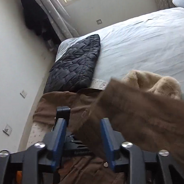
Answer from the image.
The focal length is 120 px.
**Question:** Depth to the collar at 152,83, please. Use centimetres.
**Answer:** 43.4 centimetres

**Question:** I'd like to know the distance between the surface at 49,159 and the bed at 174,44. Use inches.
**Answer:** 32.5 inches

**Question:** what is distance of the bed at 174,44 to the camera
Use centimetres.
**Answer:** 60.3 centimetres

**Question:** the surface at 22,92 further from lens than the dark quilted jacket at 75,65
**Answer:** yep

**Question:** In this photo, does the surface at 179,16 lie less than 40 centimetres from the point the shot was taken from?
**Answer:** nope

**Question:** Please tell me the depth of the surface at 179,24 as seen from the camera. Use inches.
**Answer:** 28.2 inches

